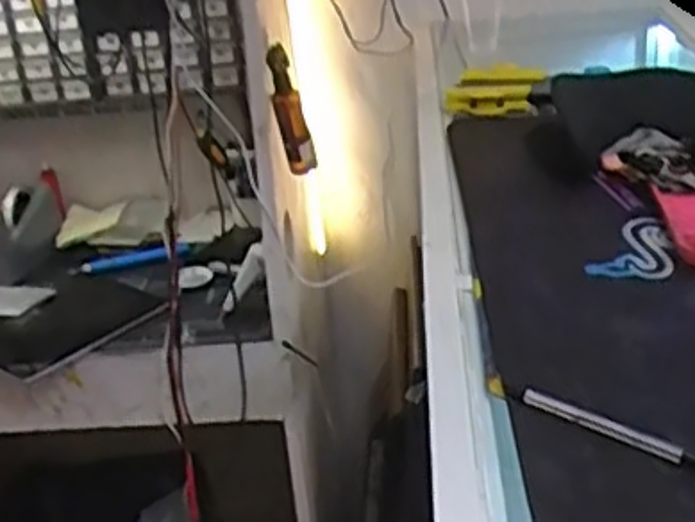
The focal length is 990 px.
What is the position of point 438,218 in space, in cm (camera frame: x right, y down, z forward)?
(8.1, -3.7, 88.6)

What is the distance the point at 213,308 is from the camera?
56.89 inches

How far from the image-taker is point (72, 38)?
4.876 ft

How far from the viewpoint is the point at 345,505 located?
1.592 m

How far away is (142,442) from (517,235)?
2.851ft

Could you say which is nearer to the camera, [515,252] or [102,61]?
[515,252]

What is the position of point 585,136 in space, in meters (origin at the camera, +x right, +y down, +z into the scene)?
(0.227, -0.119, 0.951)

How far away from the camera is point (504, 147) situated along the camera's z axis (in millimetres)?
1018

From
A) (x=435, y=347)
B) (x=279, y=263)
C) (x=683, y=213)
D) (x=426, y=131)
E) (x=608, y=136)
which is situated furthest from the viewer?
(x=279, y=263)

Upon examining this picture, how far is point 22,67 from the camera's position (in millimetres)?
1566

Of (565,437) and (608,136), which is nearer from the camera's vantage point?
(565,437)

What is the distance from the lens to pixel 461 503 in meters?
0.539

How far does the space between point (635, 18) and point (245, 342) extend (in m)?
0.854

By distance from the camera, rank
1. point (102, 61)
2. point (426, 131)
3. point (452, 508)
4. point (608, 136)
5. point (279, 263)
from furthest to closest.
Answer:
point (102, 61) → point (279, 263) → point (426, 131) → point (608, 136) → point (452, 508)

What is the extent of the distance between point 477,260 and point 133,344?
2.224ft

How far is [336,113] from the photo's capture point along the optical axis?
69.98 inches

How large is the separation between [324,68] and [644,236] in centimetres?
102.7

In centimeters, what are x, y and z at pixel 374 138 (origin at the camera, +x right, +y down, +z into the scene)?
(4.8, -22.0, 178.5)

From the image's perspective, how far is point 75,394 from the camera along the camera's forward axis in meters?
1.397

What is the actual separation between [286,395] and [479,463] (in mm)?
799

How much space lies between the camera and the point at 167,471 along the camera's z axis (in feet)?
5.185

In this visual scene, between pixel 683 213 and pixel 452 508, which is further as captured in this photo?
pixel 683 213

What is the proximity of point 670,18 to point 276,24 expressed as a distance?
2.026 ft
